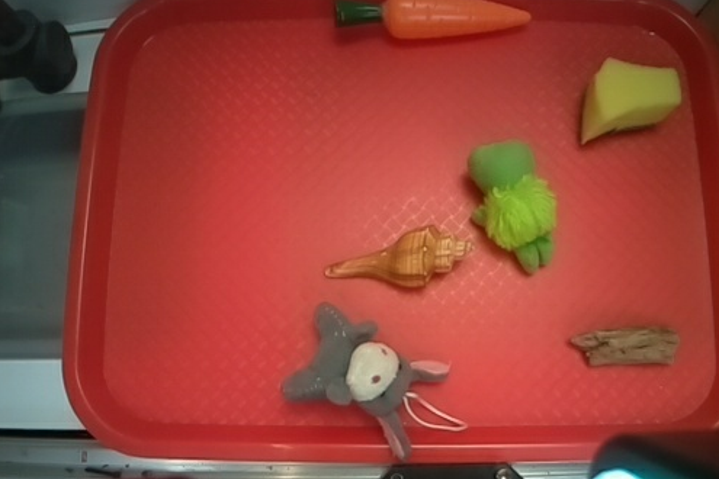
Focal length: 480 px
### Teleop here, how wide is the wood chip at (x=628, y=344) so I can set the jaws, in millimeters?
22 millimeters.

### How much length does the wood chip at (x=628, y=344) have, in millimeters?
61 millimeters.

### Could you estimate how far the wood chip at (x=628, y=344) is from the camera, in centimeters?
28.0 centimeters.

